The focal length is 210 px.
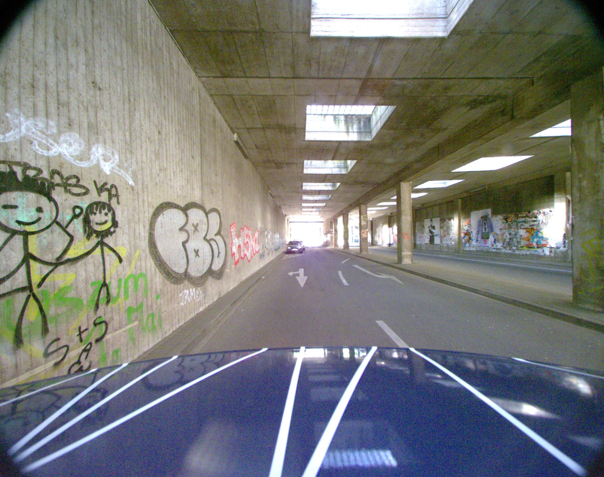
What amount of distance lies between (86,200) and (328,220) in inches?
1456

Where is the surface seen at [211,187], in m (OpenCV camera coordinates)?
(-2.24, -1.29, 5.16)

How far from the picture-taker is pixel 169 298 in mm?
3408

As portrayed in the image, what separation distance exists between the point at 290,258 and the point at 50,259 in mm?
15803

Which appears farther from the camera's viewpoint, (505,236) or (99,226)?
(505,236)

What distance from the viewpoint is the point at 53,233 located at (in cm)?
184

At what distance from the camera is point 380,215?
113ft

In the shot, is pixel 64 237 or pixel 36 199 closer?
pixel 36 199

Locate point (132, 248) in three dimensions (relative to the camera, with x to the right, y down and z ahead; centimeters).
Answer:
(-217, 9, 270)

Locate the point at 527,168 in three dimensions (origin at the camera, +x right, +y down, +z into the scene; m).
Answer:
(11.45, -3.66, 10.81)

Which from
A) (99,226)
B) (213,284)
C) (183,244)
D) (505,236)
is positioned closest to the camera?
(99,226)

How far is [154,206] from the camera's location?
309 centimetres

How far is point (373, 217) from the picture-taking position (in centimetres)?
3838

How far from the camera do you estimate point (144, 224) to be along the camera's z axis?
290 cm

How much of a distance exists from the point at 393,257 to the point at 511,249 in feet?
22.8

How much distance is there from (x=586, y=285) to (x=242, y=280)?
320 inches

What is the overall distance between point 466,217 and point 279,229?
15.9 metres

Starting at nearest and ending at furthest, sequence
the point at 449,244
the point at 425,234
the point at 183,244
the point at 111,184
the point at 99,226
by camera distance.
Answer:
the point at 99,226
the point at 111,184
the point at 183,244
the point at 449,244
the point at 425,234

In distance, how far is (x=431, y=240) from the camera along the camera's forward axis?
71.4 feet

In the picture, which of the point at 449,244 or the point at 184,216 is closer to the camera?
the point at 184,216

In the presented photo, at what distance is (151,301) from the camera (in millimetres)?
2997

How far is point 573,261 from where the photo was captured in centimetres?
386

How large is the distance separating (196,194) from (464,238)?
20.2 meters
